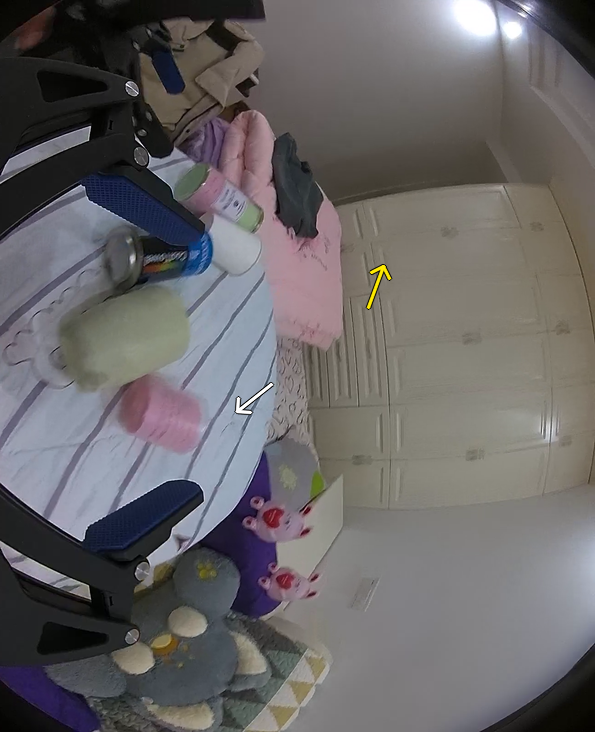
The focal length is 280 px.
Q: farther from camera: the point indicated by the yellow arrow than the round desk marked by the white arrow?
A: yep
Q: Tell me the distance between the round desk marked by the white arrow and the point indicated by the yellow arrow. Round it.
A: About 183 centimeters.
